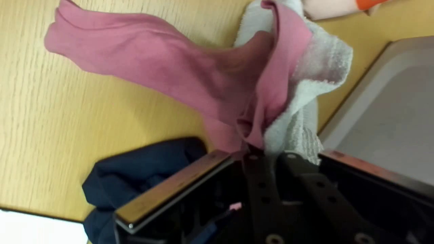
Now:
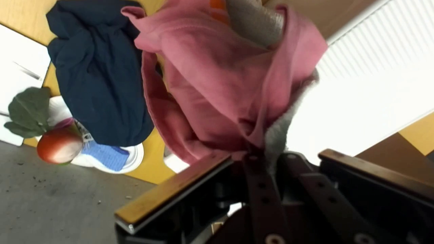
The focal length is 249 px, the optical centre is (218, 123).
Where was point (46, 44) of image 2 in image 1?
[78, 223]
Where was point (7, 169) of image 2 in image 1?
out of view
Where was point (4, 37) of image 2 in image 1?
[22, 230]
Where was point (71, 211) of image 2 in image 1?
out of view
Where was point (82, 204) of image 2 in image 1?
out of view
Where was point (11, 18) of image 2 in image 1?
[32, 204]
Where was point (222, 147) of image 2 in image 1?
moved
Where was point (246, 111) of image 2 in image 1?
moved
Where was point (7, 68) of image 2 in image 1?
out of view
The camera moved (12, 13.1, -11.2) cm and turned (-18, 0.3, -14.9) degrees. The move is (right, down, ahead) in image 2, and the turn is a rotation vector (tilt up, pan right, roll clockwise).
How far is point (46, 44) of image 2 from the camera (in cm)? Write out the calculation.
Match in image 1: (78, 223)
Lens distortion: small
Without the rotation = (78, 223) rotated by (18, -0.3, 14.9) degrees = (73, 104)
Shift in y = 104 - 44 = 60 px
Pixels from centre = 104 - 123 = -19 px
Depth = (focal length · move down - pixels from centre · move ahead) / shift = (249 · 13.1 - (-19) · (-11.2)) / 60 = (3261.9 - 212.8) / 60 = 3049.1 / 60 = 50.8 cm
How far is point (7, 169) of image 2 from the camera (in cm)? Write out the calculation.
Match in image 1: out of view, so can't triangulate
Depth by eye ≈ 62.3 cm
